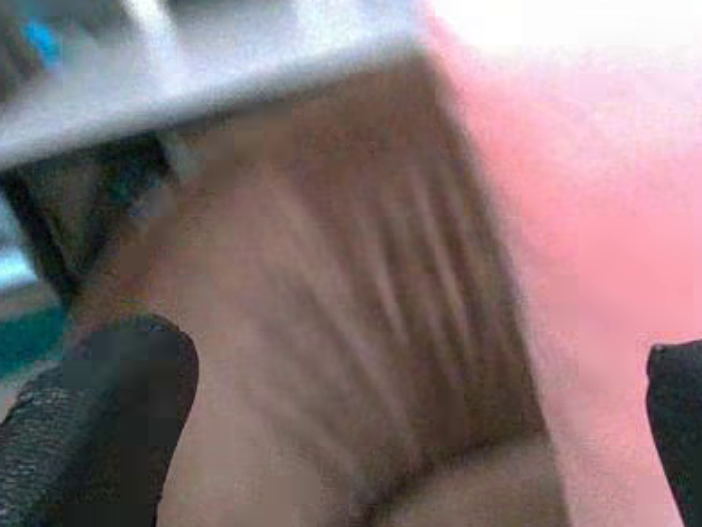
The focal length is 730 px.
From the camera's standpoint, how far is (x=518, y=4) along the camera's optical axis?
300mm

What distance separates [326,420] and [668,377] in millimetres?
532

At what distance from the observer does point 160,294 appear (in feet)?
1.863

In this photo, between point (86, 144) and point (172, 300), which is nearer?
point (172, 300)

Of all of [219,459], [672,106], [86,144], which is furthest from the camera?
[86,144]

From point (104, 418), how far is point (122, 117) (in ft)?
2.660

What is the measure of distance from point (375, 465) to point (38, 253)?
52.9 cm

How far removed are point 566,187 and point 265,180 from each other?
0.380 metres

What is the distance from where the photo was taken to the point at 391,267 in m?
0.637

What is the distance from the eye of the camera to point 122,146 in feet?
2.717

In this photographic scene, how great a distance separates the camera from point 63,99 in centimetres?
98.1

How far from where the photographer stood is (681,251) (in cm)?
28.8

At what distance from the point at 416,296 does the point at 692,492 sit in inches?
21.69

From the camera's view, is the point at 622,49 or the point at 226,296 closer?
the point at 622,49

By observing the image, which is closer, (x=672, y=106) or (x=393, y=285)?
(x=672, y=106)

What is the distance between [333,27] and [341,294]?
16.82 inches

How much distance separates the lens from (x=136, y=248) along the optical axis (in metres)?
0.608

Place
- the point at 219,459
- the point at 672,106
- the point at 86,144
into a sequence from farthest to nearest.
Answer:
the point at 86,144
the point at 219,459
the point at 672,106

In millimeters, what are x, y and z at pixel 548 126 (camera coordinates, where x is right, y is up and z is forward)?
(79, 54, 293)

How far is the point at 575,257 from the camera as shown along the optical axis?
1.001 feet

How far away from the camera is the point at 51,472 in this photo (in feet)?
0.208

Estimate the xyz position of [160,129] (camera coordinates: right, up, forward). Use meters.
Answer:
(-0.209, 0.146, 0.817)

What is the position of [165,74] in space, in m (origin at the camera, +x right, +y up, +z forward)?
(-0.235, 0.239, 0.946)
